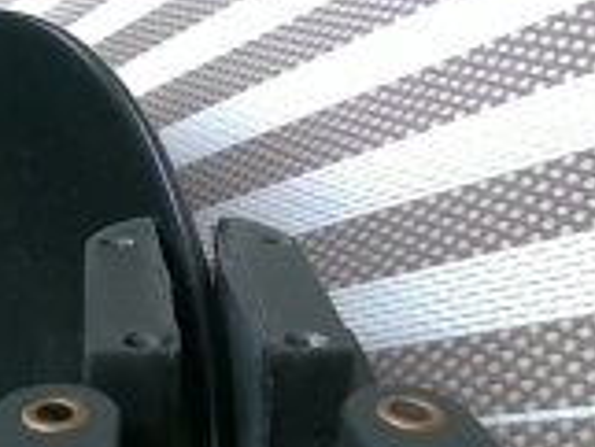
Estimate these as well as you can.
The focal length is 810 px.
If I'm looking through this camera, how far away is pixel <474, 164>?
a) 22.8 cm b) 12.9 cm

b)

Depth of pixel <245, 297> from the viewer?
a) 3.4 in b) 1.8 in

a)

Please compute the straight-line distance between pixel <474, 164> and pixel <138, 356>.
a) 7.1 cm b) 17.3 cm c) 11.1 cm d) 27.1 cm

a)

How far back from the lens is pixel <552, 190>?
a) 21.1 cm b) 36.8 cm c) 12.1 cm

c)

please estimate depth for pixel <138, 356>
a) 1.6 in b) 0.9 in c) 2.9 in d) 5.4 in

c)

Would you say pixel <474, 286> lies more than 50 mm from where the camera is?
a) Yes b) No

a)

